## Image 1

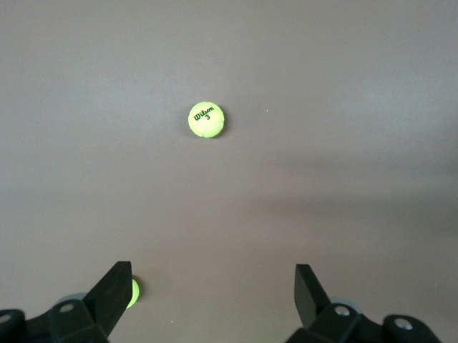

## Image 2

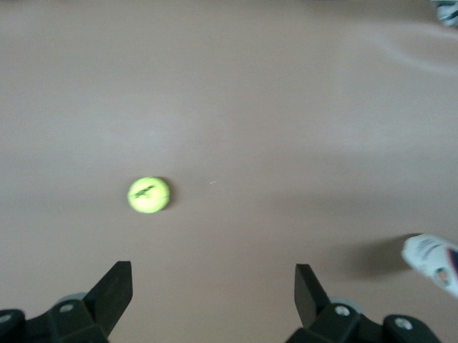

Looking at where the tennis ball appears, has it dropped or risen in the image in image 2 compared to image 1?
dropped
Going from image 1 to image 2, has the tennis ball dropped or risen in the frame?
dropped
